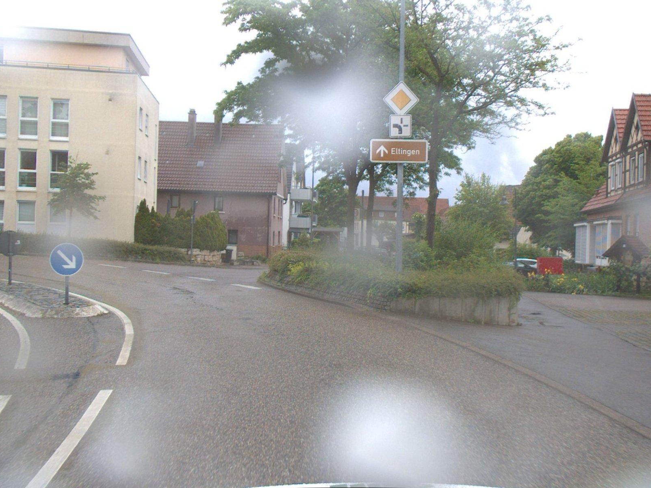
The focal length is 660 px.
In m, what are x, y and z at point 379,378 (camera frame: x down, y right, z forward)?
(1.42, 0.59, 7.24)

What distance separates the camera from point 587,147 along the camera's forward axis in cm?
4793

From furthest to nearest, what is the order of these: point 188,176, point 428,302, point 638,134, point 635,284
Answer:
point 188,176
point 638,134
point 635,284
point 428,302

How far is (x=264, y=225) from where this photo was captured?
50.2 metres

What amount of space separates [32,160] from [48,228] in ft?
19.8

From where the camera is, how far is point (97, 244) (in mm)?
31665

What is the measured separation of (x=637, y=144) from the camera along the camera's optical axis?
3171cm

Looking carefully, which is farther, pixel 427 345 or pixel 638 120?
pixel 638 120

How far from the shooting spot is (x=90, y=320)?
12.2 meters

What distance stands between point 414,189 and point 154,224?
16234 millimetres

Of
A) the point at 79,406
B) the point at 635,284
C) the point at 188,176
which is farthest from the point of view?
the point at 188,176

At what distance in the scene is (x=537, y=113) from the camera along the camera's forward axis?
59.2 ft

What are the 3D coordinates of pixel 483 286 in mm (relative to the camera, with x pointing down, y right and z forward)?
(862, 3326, 13698)

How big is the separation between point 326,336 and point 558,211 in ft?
137

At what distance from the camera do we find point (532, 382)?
7.03 m

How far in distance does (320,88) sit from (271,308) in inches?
268

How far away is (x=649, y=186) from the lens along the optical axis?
29545 millimetres

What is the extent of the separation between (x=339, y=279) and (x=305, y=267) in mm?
2166

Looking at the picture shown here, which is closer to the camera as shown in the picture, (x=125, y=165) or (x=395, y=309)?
(x=395, y=309)

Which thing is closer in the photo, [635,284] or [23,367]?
[23,367]

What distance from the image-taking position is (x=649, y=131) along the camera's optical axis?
1184 inches

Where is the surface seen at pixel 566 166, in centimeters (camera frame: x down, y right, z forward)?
(-643, 2102, 5654)

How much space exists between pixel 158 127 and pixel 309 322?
36388 millimetres
